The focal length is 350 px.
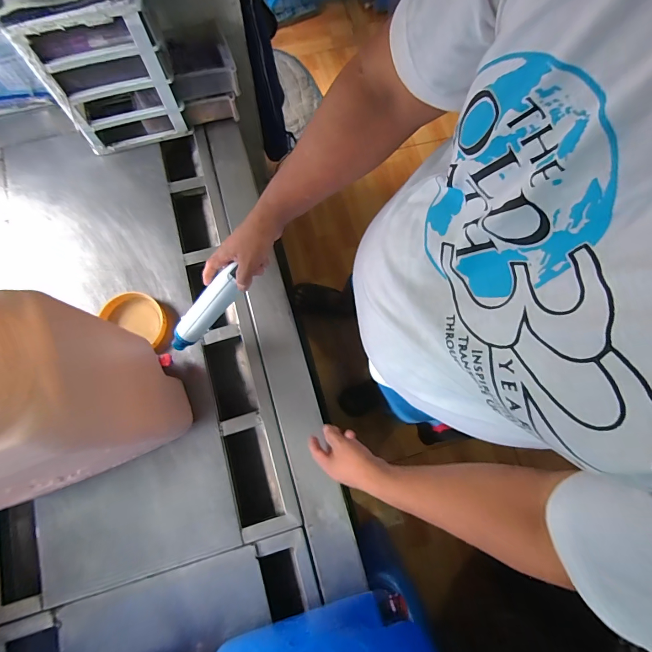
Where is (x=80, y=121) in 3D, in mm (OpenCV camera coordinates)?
(-478, -398, 688)

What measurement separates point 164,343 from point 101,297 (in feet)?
0.523

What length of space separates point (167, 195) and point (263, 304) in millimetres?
328

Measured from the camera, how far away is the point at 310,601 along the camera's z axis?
0.588m

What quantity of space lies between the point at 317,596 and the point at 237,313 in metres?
0.506

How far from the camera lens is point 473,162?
22.9cm

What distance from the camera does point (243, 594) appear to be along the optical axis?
60.2cm

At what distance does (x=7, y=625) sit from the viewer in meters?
0.559

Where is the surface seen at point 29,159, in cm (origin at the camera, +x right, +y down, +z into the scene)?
(-64.6, -36.3, 77.0)

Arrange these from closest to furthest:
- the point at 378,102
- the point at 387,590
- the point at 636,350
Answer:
the point at 636,350 < the point at 378,102 < the point at 387,590

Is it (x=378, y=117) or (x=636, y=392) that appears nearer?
(x=636, y=392)

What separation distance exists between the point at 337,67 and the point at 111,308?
153.5 centimetres

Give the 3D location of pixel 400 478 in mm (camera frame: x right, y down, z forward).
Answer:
(93, 191, 442)

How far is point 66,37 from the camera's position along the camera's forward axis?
561 millimetres

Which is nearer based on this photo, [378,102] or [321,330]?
[378,102]

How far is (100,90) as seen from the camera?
650 millimetres

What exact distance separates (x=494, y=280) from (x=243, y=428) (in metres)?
0.526

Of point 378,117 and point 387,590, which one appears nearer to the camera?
point 378,117

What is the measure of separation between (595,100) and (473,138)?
0.073m

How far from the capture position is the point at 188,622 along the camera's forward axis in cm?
60.3

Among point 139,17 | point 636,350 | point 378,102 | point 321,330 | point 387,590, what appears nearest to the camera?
point 636,350

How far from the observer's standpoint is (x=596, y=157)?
16.9 centimetres

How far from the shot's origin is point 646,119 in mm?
151
